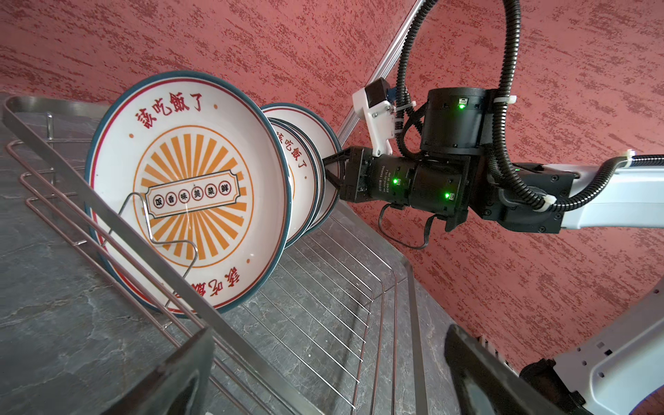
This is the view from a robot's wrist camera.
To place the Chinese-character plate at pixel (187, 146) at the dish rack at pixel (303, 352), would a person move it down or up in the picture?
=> Down
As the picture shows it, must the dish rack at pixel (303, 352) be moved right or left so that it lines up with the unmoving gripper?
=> Right
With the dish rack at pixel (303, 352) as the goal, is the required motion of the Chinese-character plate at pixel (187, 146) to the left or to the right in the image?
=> Right
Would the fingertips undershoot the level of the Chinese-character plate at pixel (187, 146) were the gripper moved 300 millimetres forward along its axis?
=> No
